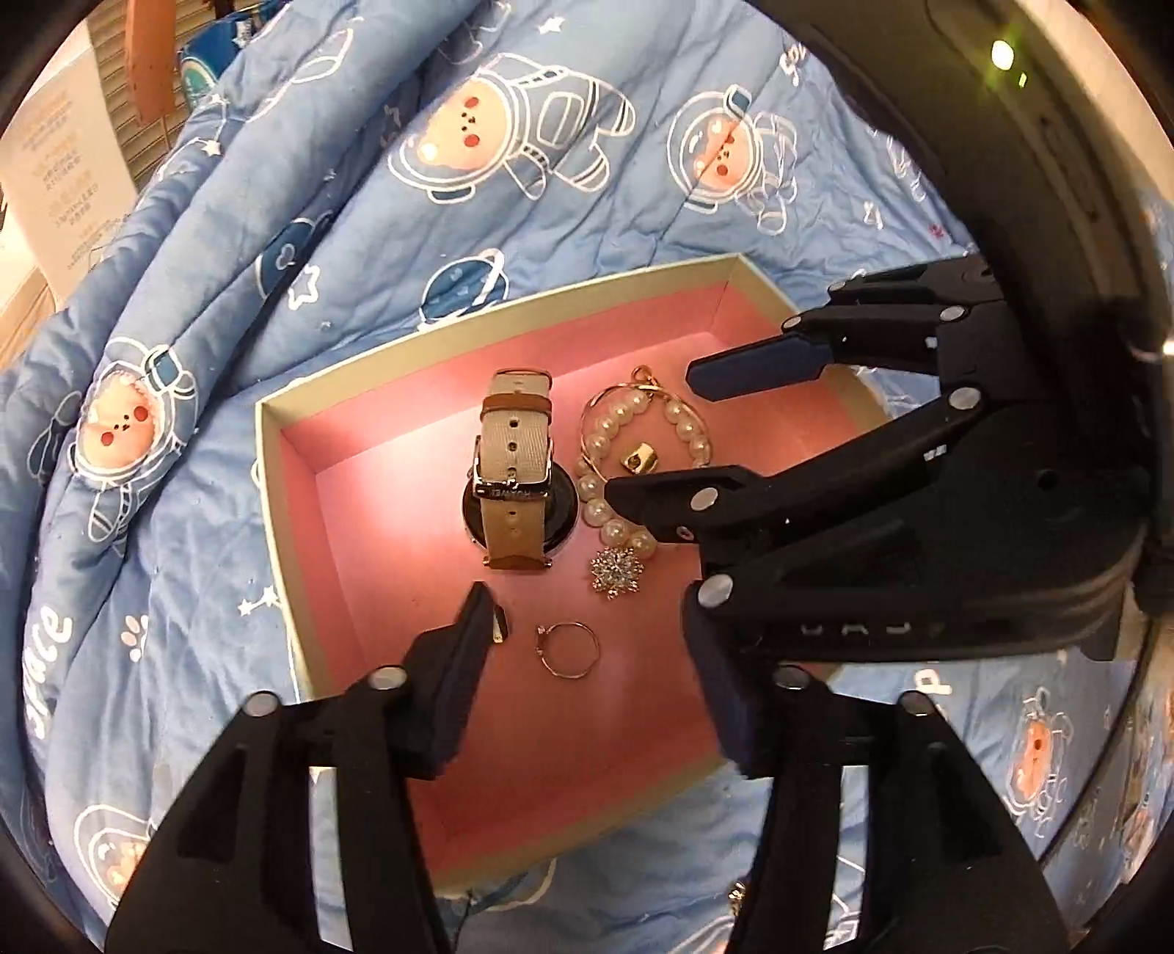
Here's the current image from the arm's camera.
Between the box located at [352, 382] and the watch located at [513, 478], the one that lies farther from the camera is the box.
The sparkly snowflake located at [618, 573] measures 17 millimeters across.
